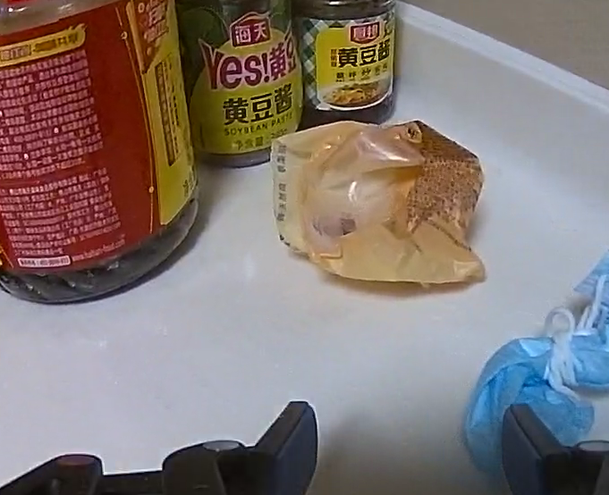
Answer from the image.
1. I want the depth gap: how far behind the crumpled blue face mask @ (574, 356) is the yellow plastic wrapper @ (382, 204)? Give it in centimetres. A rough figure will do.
6
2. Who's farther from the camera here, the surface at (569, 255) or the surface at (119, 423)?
surface at (569, 255)
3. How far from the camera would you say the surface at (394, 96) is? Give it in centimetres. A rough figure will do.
41
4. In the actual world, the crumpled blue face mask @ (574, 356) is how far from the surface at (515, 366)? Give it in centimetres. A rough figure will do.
2
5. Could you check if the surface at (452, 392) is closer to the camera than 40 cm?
yes
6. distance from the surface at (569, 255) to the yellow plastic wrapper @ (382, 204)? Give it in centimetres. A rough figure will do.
10
